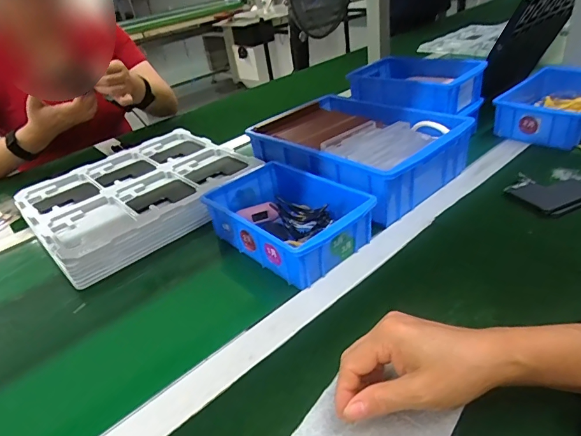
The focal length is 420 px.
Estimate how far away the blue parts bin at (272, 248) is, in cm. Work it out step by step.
Edge pixels: (203, 196), (357, 249)
Actual span ≈ 20.9 cm
Span in the image = √((357 - 203)² + (249 - 196)²) = 163 px
Depth = focal length · actual span / span in the image = 420 · 20.9 / 163 = 53.9 cm
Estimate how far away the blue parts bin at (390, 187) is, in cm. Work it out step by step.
Edge pixels: (245, 131), (465, 167)
Actual span ≈ 34.4 cm
Span in the image = √((465 - 245)² + (167 - 131)²) = 223 px
Depth = focal length · actual span / span in the image = 420 · 34.4 / 223 = 64.8 cm
